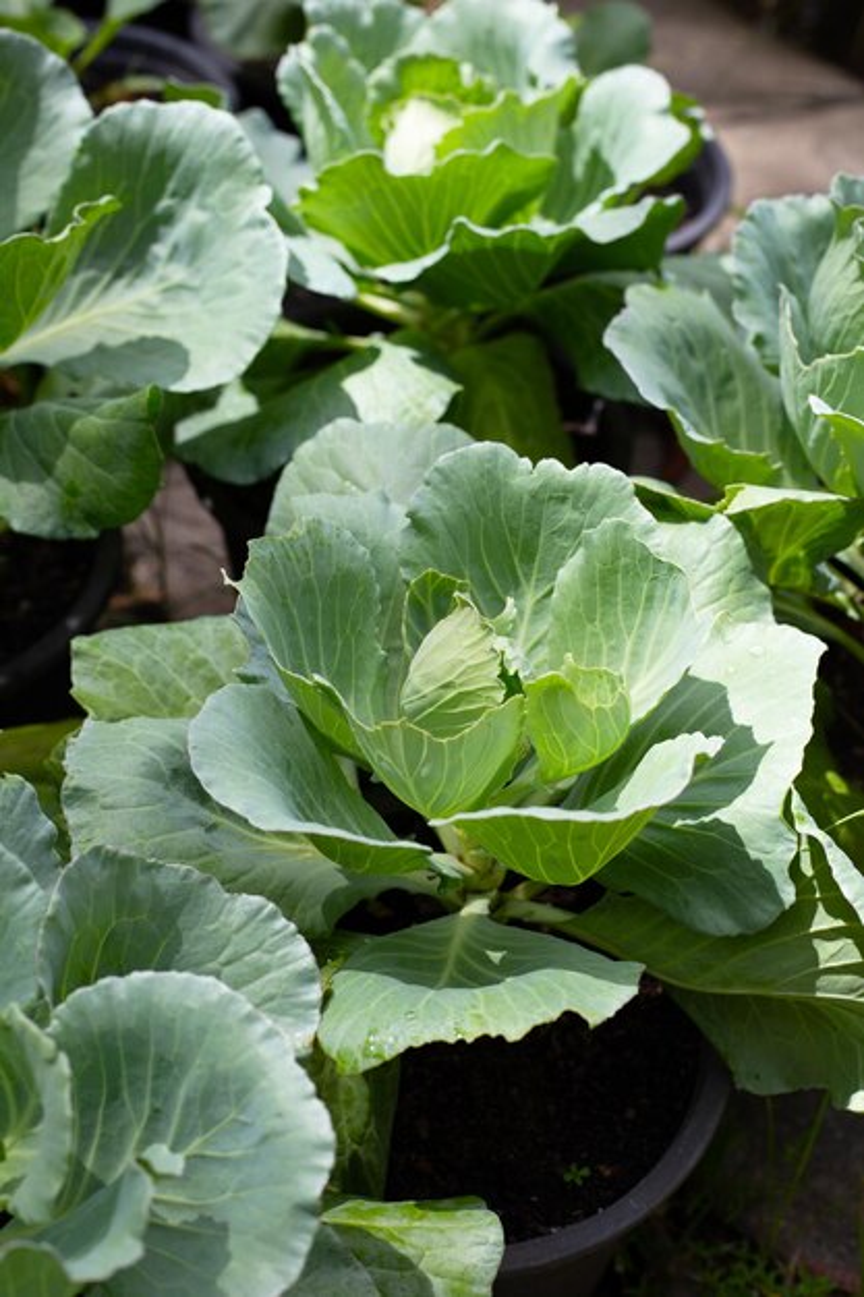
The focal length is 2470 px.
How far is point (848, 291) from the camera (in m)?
1.647
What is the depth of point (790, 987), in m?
1.511
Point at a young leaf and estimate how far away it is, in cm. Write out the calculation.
Pixel: (465, 989)
Opposite edges: (328, 1005), (639, 968)
Span in the image = sqrt((639 - 328)**2 + (1005 - 968)**2) = 313 px
Actual span ~ 17.8 cm
Depth = focal length * actual span / span in the image = 2470 * 17.8 / 313 = 140.5 cm
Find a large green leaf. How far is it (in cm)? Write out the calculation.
Pixel: (193, 827)
Opposite edges: (69, 753), (351, 906)
Span in the image = sqrt((351 - 69)**2 + (906 - 753)**2) = 321 px
Actual span ~ 19.2 cm
Depth = focal length * actual span / span in the image = 2470 * 19.2 / 321 = 147.7 cm
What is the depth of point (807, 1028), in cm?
153.7
